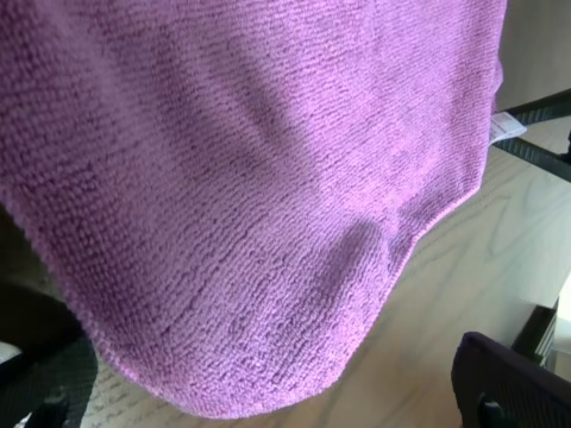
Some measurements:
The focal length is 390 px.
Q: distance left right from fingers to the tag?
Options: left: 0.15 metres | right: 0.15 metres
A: right: 0.15 metres
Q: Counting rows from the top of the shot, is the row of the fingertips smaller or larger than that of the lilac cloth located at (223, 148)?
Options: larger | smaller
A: larger
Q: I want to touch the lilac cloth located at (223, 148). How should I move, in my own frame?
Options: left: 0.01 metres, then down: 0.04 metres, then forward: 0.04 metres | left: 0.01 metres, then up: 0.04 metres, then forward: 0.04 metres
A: left: 0.01 metres, then up: 0.04 metres, then forward: 0.04 metres
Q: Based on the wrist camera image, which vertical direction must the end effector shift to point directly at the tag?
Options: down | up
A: up
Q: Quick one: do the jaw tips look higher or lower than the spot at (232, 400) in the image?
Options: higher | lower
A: higher
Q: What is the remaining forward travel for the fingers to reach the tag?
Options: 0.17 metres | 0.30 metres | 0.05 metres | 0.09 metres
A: 0.17 metres
